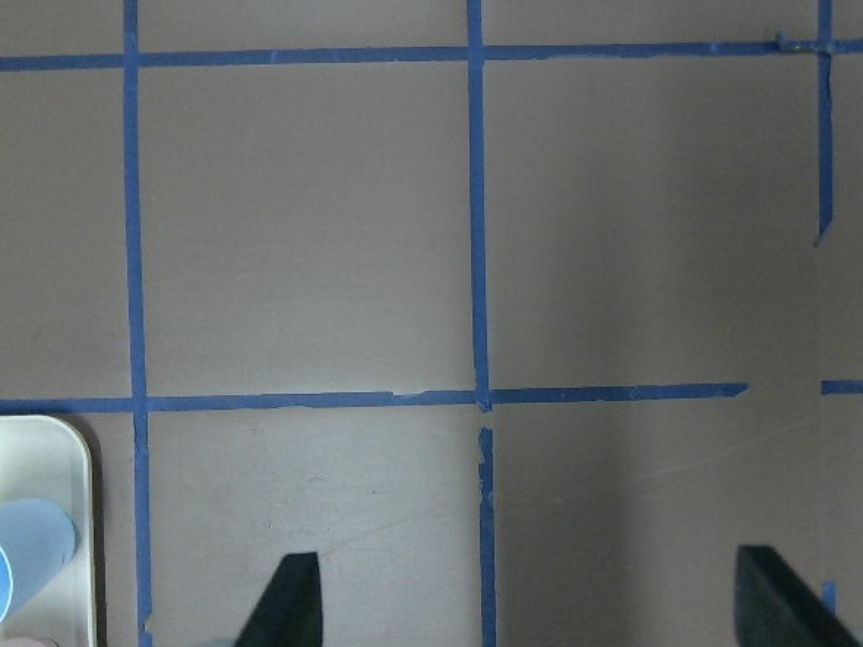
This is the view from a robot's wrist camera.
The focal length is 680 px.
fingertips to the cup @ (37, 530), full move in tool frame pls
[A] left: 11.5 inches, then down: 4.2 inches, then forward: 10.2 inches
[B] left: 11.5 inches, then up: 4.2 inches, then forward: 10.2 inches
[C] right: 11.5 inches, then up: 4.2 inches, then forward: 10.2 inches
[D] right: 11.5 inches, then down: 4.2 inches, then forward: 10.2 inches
A
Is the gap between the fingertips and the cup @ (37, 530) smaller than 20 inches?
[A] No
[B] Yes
B
